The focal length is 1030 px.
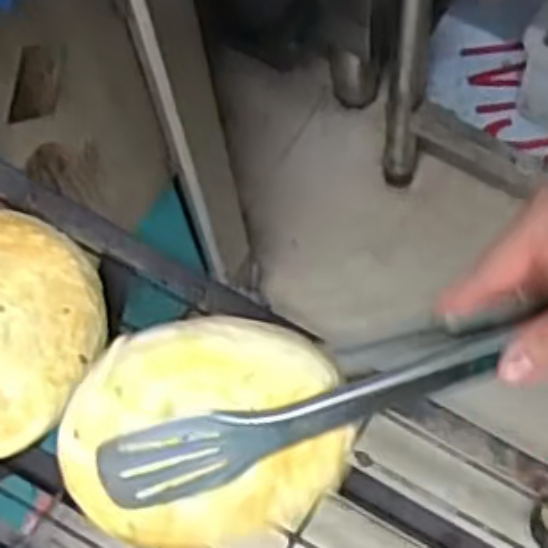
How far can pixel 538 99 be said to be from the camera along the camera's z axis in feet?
3.623

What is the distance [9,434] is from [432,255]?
2.969ft

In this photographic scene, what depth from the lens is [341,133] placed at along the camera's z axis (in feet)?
4.444

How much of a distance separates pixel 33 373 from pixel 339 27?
2.614ft

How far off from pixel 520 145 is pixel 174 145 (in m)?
0.446

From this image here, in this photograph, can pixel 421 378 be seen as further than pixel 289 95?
No

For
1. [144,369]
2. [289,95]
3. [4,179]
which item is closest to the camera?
[144,369]

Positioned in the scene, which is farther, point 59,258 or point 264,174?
point 264,174

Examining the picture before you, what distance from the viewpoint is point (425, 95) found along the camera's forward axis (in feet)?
3.812

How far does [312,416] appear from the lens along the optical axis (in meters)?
0.423

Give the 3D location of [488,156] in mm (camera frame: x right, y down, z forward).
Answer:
(239, -131, 1148)

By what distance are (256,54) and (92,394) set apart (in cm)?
106.4

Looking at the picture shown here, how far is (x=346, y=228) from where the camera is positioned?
1.321 metres

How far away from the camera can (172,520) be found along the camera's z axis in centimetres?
43.5

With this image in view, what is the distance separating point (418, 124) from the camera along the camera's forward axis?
3.827ft

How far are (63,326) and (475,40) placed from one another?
0.833 metres

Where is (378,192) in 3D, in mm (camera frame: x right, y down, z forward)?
(136, -105, 1335)

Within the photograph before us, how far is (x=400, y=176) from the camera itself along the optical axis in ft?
4.332

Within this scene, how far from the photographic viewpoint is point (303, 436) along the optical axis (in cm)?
42.6

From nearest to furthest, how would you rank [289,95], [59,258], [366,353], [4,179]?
[366,353] < [59,258] < [4,179] < [289,95]

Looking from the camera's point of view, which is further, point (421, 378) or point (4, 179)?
point (4, 179)

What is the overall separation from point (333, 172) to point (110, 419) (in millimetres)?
965

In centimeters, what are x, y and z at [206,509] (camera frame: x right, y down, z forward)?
(-2.8, 10.0, 43.7)
